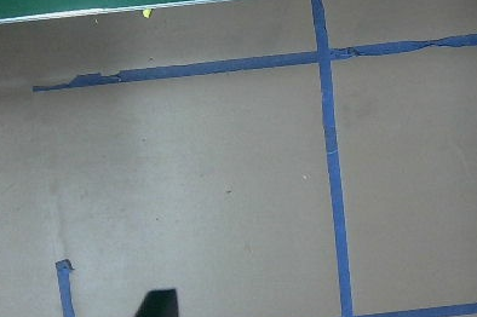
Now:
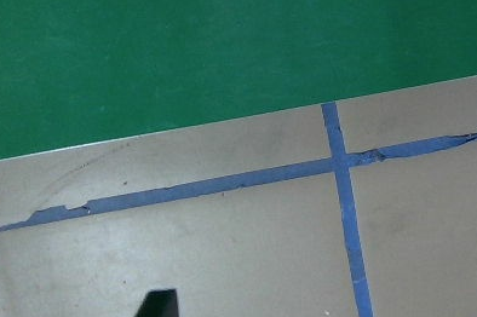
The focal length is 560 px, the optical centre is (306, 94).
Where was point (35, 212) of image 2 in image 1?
[77, 76]
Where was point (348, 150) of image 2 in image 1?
[330, 46]
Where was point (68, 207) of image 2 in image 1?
[103, 75]
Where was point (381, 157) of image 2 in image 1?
[357, 54]
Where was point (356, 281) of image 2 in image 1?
[330, 153]
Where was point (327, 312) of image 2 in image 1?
[304, 177]
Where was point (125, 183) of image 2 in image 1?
[151, 58]
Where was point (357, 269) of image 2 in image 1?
[331, 143]
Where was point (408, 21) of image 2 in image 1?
out of view
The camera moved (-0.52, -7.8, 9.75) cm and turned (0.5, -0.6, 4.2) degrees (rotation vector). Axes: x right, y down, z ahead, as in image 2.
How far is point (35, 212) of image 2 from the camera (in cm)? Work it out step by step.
Match in image 1: (77, 76)
Lens distortion: small
Without the rotation = (77, 76) rotated by (-0.5, 0.6, -4.2) degrees = (83, 97)
Parallax in y = 97 - 212 = -115 px
Pixels from centre = 97 - 94 = 3 px
Depth = (focal length · move down - pixels from centre · move ahead) / parallax = (560 · (-7.8) - 3 · 9.75) / (-115) = (-4368 - 29.25) / (-115) = -4397.25 / (-115) = 38.2 cm
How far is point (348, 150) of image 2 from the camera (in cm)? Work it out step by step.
Match in image 1: (330, 46)
Lens distortion: small
Without the rotation = (330, 46) rotated by (-0.5, 0.6, -4.2) degrees = (332, 49)
Parallax in y = 49 - 150 = -101 px
Pixels from centre = 49 - 94 = -45 px
Depth = (focal length · move down - pixels from centre · move ahead) / parallax = (560 · (-7.8) - (-45) · 9.75) / (-101) = (-4368 - (-438.75)) / (-101) = -3929.25 / (-101) = 38.9 cm
